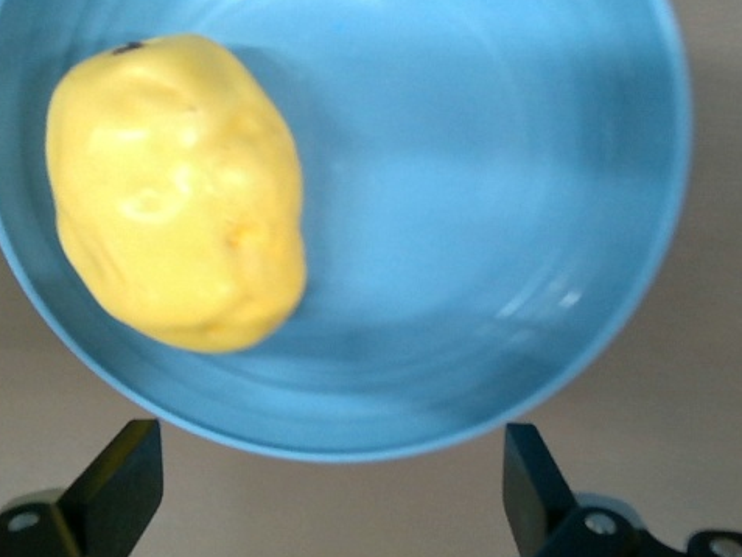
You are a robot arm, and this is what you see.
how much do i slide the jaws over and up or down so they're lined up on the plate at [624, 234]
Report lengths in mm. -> Move 89 mm to the right and 51 mm up to align with the plate at [624, 234].
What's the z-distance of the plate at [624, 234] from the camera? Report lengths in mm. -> Estimated at 190 mm.
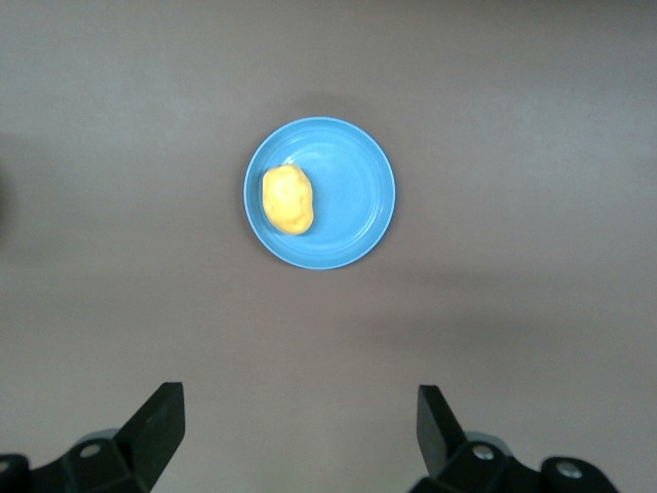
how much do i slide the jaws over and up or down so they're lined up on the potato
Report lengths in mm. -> Move 42 mm to the left and 79 mm up to align with the potato.
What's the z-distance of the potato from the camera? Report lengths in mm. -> Estimated at 491 mm.
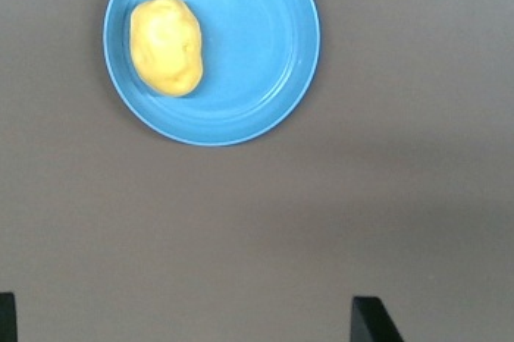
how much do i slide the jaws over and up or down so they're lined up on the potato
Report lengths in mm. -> Move 38 mm to the left and 69 mm up to align with the potato.
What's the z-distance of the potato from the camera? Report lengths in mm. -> Estimated at 491 mm.
